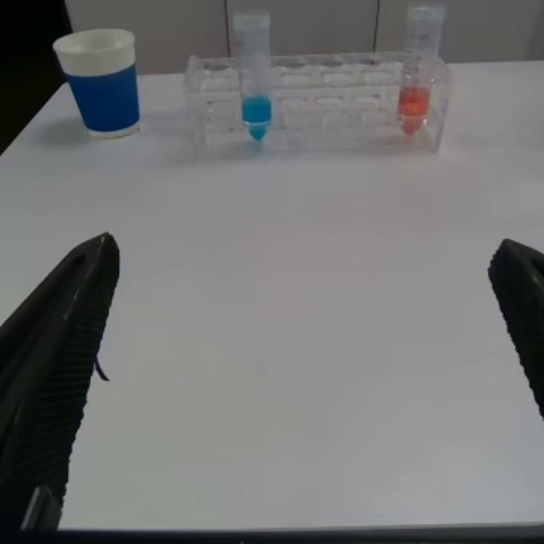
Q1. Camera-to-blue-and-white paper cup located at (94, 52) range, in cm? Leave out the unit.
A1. 44.8

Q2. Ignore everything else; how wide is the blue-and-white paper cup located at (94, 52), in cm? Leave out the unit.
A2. 6.3

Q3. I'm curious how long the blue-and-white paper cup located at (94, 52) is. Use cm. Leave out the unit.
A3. 10.6

